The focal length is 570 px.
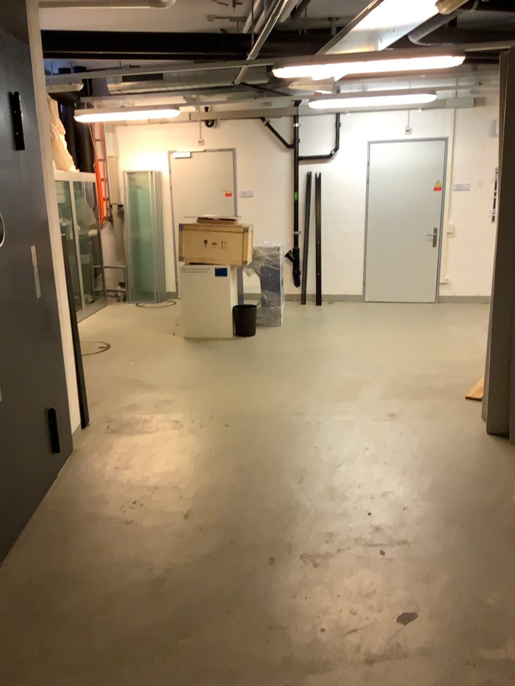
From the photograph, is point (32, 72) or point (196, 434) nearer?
point (32, 72)

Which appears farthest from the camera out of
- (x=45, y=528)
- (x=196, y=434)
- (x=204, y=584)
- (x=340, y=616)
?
(x=196, y=434)

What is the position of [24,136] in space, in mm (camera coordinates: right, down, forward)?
(-1211, -1038, 2984)

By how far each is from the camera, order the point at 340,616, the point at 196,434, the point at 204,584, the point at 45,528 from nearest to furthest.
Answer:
the point at 340,616 < the point at 204,584 < the point at 45,528 < the point at 196,434

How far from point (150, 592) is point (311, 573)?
0.72 m

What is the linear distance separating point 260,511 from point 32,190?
211 centimetres

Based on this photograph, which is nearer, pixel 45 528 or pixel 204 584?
pixel 204 584

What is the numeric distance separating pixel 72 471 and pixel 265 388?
72.6 inches

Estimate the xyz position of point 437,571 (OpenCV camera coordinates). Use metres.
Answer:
(0.82, 1.07, 2.59)

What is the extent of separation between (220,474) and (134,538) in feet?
2.53

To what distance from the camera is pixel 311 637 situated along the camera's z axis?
2.21 metres

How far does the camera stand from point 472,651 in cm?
214

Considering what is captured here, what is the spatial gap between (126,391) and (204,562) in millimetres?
2434

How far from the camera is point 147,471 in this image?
358 centimetres

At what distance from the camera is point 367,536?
2871 mm

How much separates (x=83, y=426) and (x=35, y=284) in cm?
143

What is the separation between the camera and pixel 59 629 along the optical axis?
2281 millimetres

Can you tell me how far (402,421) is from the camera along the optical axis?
4258 mm

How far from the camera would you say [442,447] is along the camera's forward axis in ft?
12.5

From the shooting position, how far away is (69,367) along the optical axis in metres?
3.84

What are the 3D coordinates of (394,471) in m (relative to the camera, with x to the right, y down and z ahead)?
(0.84, 0.83, 3.50)

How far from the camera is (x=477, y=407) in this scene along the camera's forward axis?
177 inches
